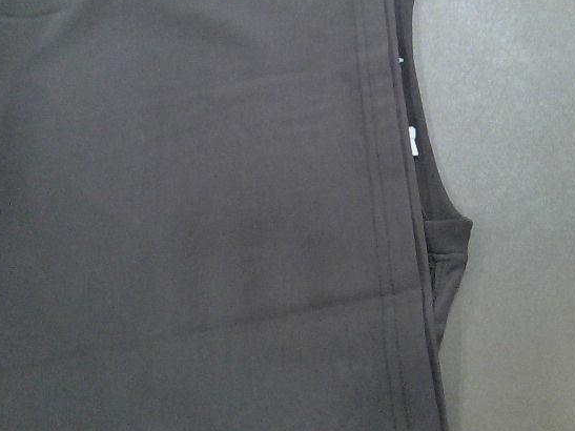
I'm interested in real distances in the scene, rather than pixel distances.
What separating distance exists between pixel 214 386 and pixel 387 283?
107 millimetres

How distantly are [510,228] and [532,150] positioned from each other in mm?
47

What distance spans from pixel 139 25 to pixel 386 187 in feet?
0.76

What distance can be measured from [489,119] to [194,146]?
0.18 m

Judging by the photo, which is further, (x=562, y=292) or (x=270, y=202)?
(x=270, y=202)

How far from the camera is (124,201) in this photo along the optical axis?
31.6 cm

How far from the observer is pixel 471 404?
227mm

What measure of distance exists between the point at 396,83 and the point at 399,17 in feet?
0.17

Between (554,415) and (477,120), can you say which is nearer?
(554,415)

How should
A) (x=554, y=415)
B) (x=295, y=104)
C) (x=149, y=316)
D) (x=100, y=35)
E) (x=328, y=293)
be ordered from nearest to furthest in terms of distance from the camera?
1. (x=554, y=415)
2. (x=328, y=293)
3. (x=149, y=316)
4. (x=295, y=104)
5. (x=100, y=35)

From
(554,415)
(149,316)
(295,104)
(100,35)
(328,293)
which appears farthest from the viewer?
(100,35)

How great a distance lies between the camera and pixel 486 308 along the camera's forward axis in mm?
241

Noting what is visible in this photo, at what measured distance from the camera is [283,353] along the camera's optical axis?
10.08 inches

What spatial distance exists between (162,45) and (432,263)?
0.810 ft

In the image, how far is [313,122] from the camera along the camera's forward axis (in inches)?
11.92

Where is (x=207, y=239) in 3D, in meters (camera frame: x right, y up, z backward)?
(-0.048, -0.014, -0.292)

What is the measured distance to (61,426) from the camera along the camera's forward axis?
0.27 meters

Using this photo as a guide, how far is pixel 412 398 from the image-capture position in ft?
0.76

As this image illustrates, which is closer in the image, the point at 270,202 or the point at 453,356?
the point at 453,356

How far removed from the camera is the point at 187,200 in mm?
305

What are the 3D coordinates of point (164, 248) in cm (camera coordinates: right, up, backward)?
(-7.5, -2.0, -29.6)

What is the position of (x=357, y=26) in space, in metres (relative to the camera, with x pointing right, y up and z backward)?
(0.046, 0.124, -0.321)

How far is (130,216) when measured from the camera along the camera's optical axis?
12.24 inches
